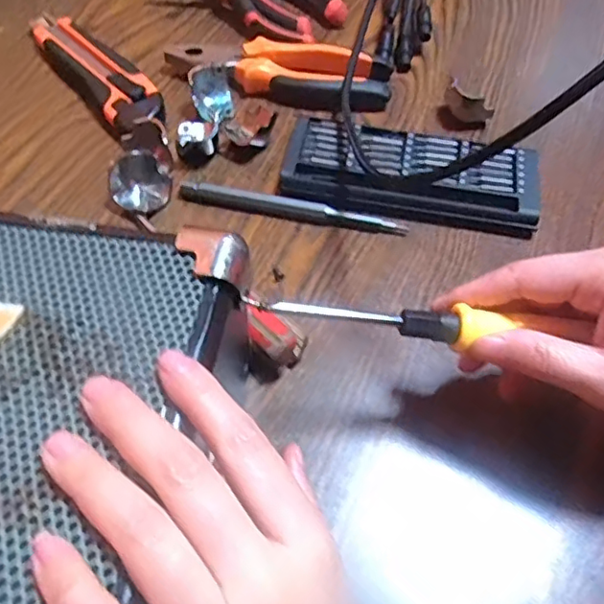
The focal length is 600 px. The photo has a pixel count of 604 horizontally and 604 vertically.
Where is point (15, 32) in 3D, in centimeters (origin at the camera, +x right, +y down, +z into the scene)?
(-21.8, -20.6, 45.9)

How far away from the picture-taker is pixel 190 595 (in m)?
0.16

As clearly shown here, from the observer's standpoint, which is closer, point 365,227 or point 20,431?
point 20,431

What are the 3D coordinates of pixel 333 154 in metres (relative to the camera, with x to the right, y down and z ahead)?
(0.020, -0.093, 0.379)

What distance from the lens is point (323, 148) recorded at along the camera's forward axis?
1.252 ft

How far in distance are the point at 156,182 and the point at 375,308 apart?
15.4 cm

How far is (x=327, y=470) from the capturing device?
0.936 ft

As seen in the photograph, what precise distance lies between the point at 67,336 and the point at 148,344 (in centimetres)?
2.8

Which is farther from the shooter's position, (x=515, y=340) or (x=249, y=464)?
(x=515, y=340)

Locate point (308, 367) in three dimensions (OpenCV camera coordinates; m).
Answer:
(0.003, 0.034, 0.312)

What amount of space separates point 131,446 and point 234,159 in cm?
25.5

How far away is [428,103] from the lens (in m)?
0.43

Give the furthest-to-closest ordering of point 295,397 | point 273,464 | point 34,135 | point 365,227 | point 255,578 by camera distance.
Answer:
1. point 34,135
2. point 365,227
3. point 295,397
4. point 273,464
5. point 255,578

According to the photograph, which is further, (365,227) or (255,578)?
(365,227)

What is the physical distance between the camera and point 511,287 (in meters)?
0.24

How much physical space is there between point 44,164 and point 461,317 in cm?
28.7

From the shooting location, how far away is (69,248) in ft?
0.76

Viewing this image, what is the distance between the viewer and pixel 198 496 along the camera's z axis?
169 mm

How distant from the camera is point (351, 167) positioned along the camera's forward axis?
14.57 inches

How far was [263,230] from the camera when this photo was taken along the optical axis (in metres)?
0.36

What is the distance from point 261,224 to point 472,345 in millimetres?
163

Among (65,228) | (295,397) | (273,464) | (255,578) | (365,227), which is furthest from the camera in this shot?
(365,227)

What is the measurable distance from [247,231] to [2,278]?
0.16 meters
